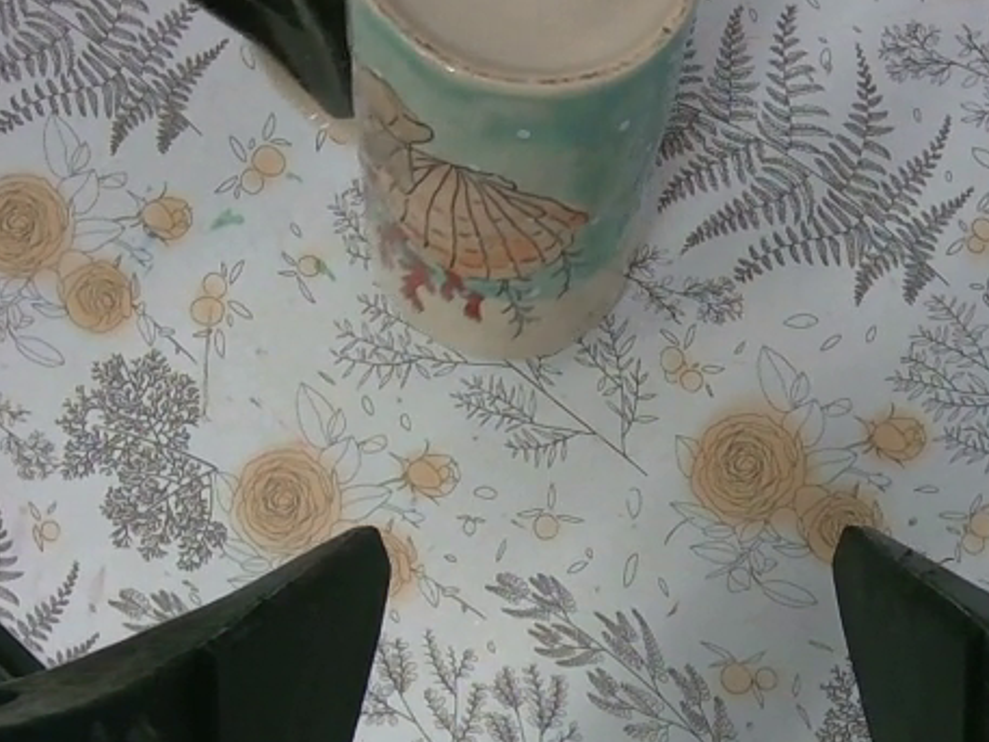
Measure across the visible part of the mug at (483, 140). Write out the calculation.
True size ≈ 7.3 cm
Endpoints: (357, 132), (655, 151)
Size in the image = √((655 − 357)² + (151 − 132)²) = 299 px
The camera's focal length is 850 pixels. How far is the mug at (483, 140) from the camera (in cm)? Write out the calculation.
Distance from the camera = focal length × true size / size in the image = 850 × 7.3 / 299 = 20.8 cm
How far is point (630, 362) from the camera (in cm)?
31.5
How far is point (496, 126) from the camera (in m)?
0.18
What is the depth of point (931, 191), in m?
0.31
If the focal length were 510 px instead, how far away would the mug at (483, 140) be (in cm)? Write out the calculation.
Distance from the camera = focal length × true size / size in the image = 510 × 7.3 / 299 = 12.5 cm
